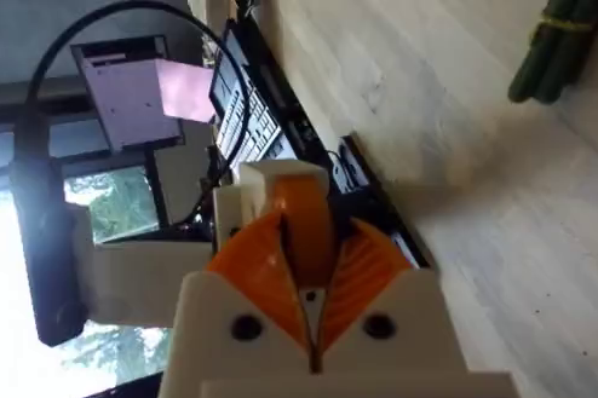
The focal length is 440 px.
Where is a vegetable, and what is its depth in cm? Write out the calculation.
Pixel: (559, 55)
Endpoints: (531, 38), (584, 61)
Size in pixels = √((584 - 531)² + (61 - 38)²) = 58 px
Actual size ≈ 3.3 cm
Distance = focal length × actual size / size in pixels = 440 × 3.3 / 58 = 25.0 cm
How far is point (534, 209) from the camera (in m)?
0.292
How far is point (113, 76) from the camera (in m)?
1.899
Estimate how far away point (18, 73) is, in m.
2.776
